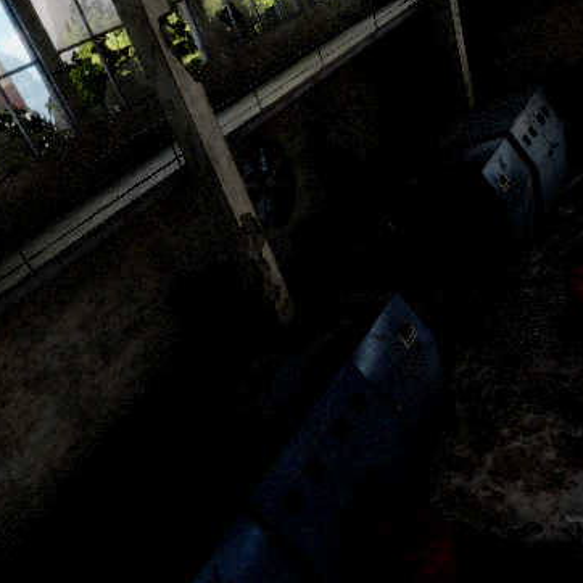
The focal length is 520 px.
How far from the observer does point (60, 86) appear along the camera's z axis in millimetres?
9007

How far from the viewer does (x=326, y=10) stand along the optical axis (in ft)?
52.0

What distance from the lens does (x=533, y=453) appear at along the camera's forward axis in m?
6.28

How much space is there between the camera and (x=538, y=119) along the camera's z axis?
37.7ft

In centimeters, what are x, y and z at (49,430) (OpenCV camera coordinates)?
(-425, 246, 825)

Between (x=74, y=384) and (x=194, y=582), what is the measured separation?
574 centimetres

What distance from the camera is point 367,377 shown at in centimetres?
616

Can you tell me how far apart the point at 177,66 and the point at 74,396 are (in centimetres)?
560

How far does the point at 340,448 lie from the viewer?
5.38 metres

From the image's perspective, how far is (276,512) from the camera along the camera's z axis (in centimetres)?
462

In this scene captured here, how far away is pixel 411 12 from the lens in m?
14.4

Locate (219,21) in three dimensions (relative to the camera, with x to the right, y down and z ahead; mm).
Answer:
(-2648, -8993, 19058)

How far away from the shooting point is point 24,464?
7844 millimetres

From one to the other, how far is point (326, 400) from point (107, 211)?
410cm

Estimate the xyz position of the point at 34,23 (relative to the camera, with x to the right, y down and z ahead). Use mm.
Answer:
(-4303, -4356, 8718)
